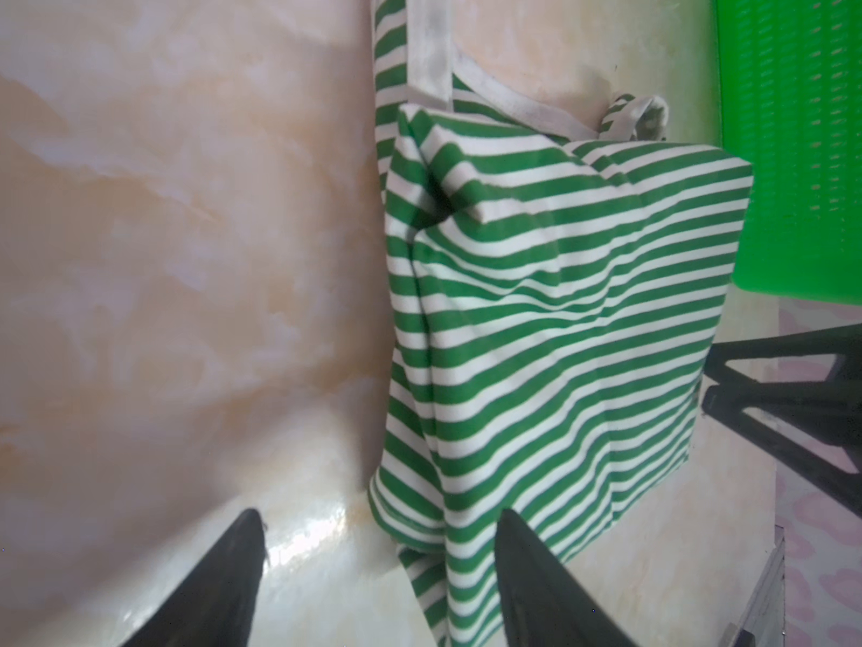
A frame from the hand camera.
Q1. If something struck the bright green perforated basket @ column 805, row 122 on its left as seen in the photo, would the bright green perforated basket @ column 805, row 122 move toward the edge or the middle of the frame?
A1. the edge

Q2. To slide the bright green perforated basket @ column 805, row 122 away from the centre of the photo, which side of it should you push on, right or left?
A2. left

